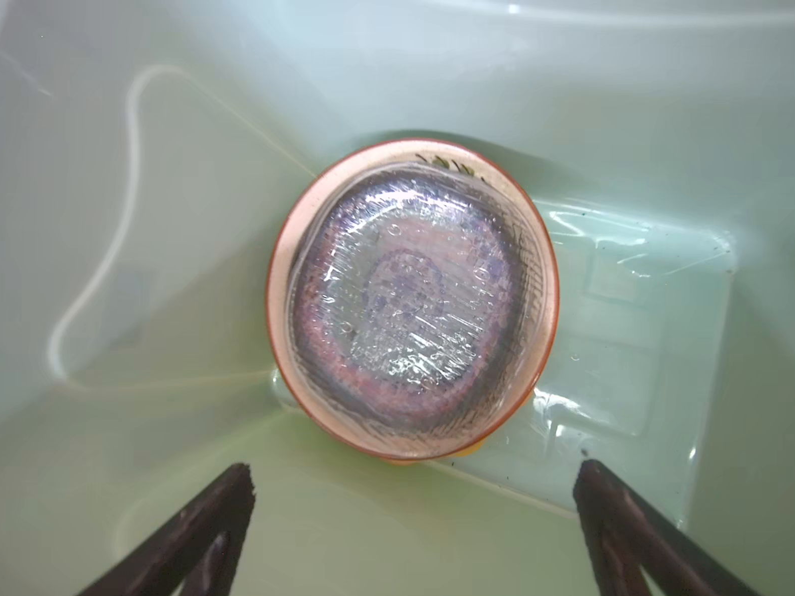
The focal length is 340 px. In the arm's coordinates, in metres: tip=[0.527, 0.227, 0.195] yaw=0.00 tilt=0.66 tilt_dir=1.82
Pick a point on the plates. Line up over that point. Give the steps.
Plates: pixel (414, 303)
Spot straight below the gripper: (442, 412)
Gap right in the image ≈ -0.018 m
Gap up in the image ≈ 0.062 m
Image right, in the arm's axes = (cos(yaw), sin(yaw)) = (cos(0.00), sin(0.00)) = (1.000, 0.000)
Image up, in the arm's axes = (-sin(yaw), cos(yaw)) = (0.000, 1.000)
Move = gap right × image right + gap up × image up = -0.018 × (1.000, 0.000) + 0.062 × (0.000, 1.000) = (-0.018, 0.062) m
Goal = tip + move = (0.527, 0.227) + (-0.018, 0.062) = (0.509, 0.289) m
Length of the move = √((-0.018)² + 0.062²) = 0.065 m
Lined up to begin with (within 0.02 m)? 0.065 ≥ 0.02, so no
